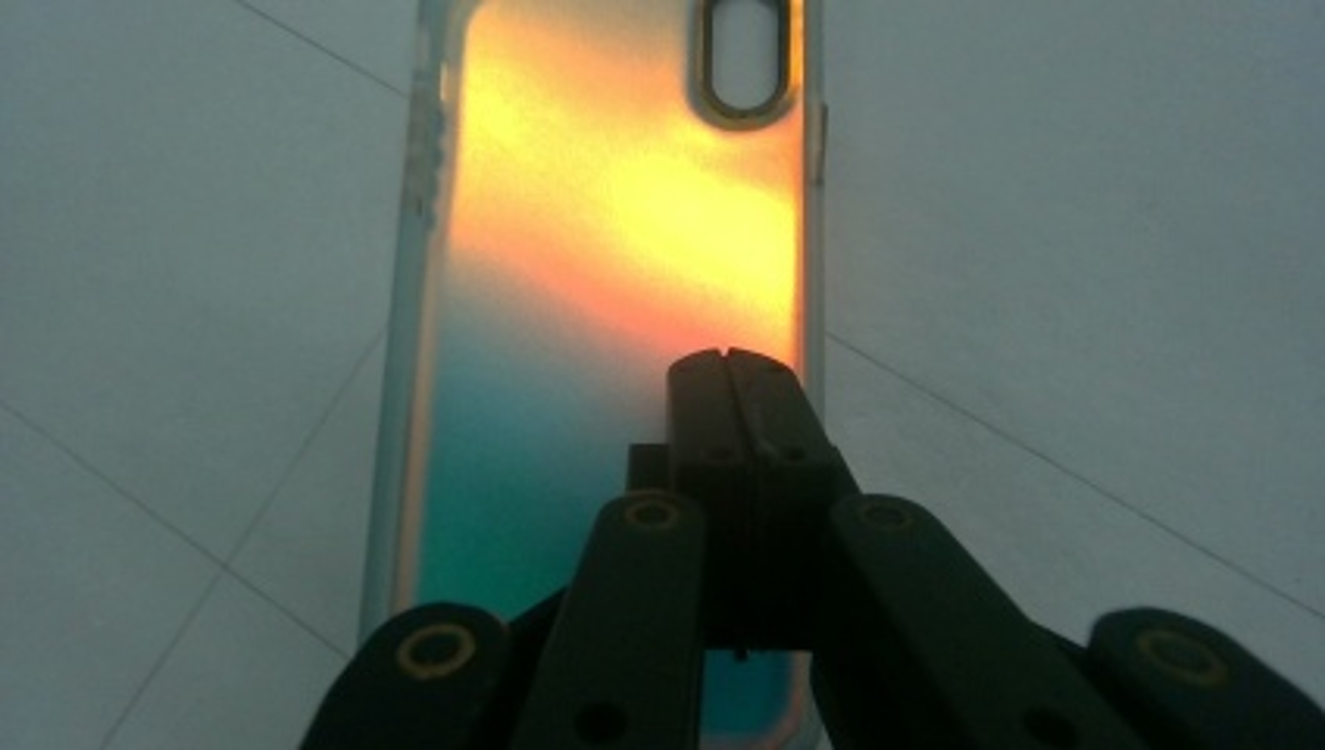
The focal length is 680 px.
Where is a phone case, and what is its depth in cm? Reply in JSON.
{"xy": [610, 251], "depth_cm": 12.6}
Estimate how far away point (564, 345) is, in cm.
12.4
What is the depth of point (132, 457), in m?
0.128
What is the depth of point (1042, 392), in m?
0.116
